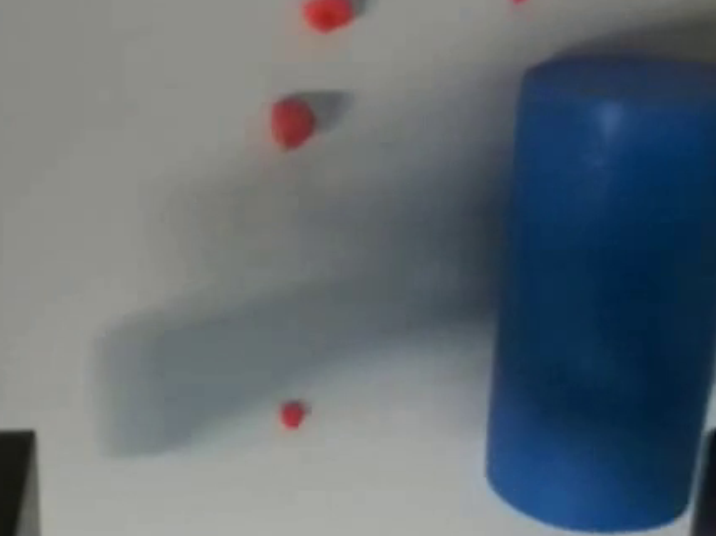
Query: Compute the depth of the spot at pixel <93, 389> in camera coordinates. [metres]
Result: 0.172m
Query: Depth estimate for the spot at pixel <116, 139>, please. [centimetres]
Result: 16.1cm
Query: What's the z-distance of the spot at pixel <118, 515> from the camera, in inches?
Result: 7.1in
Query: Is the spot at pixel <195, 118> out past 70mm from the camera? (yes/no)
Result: yes
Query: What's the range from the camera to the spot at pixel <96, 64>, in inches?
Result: 6.2in
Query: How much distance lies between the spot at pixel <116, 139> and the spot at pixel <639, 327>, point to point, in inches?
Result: 2.9in
